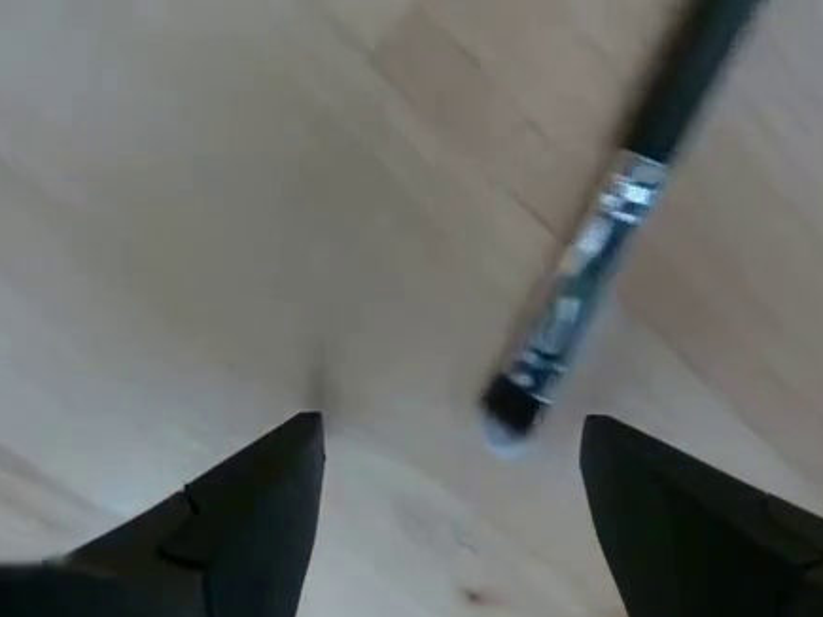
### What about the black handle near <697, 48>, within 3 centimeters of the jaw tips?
no

